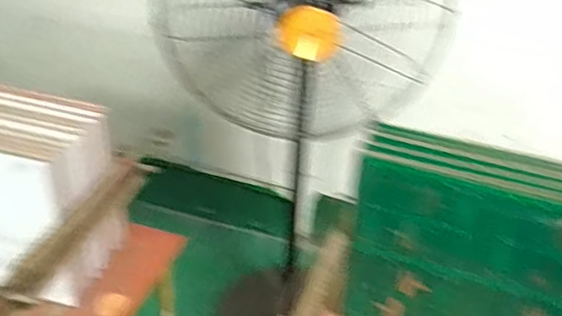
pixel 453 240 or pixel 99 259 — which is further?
pixel 99 259

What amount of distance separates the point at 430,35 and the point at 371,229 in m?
0.404

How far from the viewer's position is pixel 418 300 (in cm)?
111.2

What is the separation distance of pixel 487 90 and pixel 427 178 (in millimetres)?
1151

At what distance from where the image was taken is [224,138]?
2.077m

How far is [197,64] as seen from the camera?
1.204m

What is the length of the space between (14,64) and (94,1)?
414 mm

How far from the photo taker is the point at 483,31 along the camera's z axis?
77.29 inches

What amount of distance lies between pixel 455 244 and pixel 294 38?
1.528ft

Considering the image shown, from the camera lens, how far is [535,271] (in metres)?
0.985

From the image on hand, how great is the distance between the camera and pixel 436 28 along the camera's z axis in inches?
45.07

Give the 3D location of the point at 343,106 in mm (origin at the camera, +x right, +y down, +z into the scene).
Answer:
(145, -119, 1382)

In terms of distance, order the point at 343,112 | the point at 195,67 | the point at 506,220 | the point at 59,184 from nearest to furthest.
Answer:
the point at 506,220 < the point at 59,184 < the point at 195,67 < the point at 343,112

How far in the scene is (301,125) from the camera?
1427 millimetres

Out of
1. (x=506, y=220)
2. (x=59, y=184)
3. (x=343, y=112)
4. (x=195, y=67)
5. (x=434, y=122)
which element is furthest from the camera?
(x=434, y=122)

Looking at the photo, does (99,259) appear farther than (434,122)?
No

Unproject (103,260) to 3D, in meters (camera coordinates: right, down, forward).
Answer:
(-0.361, 0.209, 1.258)

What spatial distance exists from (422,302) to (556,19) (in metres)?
1.318

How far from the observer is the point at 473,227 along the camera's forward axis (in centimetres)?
99.8

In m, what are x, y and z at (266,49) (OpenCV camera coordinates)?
(-0.030, -0.227, 1.254)

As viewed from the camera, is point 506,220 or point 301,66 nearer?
point 506,220

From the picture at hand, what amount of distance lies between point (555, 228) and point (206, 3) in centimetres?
72.4

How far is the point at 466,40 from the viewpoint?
1.962 meters
